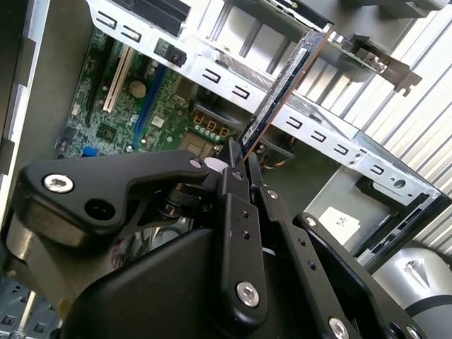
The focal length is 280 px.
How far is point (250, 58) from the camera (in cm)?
33.4
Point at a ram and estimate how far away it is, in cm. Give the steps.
Position in the image: (283, 85)
Edge pixels: (242, 152), (318, 31)
Size in pixels = √((318 − 242)² + (152 − 31)²) = 143 px
Real size ≈ 6.7 cm
Distance = focal length × real size ÷ size in pixels = 280 × 6.7 ÷ 143 = 13.1 cm
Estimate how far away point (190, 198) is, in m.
0.10
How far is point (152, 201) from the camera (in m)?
0.10
